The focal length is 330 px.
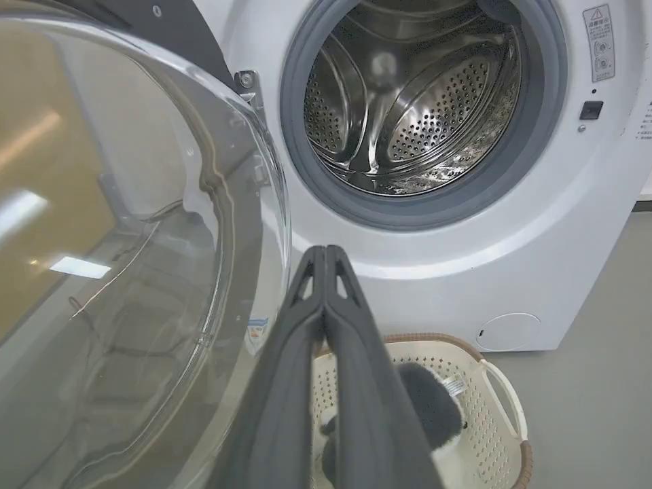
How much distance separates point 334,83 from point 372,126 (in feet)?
0.440

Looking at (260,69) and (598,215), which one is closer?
(260,69)

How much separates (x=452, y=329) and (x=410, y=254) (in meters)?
0.187

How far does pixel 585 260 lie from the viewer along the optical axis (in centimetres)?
48.9

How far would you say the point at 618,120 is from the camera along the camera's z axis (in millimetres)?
372

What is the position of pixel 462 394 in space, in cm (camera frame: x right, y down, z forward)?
(20.9, 23.1, 50.8)

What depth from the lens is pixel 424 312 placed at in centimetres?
57.2

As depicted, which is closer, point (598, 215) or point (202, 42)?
point (202, 42)

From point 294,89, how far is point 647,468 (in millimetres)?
754

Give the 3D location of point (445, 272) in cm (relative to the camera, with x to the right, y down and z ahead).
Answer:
(18.5, 4.4, 51.7)

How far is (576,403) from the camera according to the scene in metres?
0.571

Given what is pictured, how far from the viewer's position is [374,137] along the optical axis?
79.0 centimetres

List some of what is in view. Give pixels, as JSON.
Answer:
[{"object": "door", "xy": [70, 258]}]

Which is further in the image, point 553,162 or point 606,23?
point 553,162

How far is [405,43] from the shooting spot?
2.095 ft

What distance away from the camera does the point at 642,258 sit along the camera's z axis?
83.9 cm

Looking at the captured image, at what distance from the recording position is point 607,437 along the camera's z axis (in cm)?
51.9

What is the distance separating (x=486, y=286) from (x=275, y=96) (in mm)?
423
